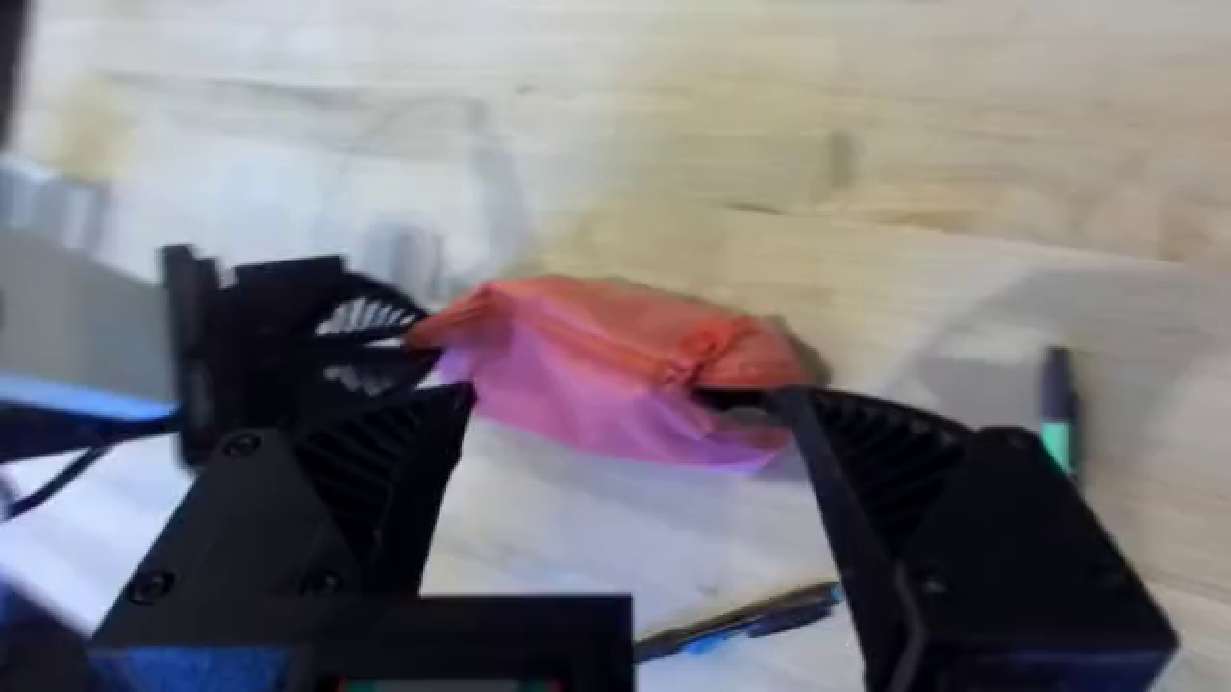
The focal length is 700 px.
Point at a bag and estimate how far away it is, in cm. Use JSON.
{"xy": [583, 354], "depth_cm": 33.9}
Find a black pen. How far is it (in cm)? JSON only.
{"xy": [789, 612], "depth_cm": 36.1}
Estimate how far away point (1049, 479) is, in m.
0.128
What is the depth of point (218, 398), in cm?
30.2
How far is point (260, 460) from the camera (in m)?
0.136
